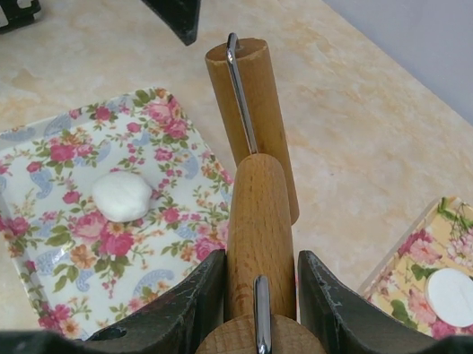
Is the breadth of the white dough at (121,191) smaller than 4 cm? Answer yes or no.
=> no
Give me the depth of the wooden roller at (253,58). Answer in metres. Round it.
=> ~0.17 m
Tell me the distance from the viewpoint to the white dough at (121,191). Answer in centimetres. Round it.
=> ~38 cm
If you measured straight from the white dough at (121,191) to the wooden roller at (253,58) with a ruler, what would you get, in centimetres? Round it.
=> ~26 cm
